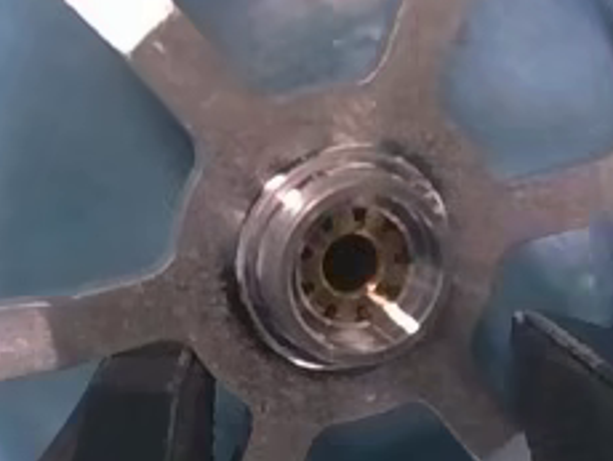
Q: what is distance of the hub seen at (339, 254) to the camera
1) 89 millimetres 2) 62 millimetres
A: 1
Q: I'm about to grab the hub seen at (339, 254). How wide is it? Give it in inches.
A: 0.7 inches
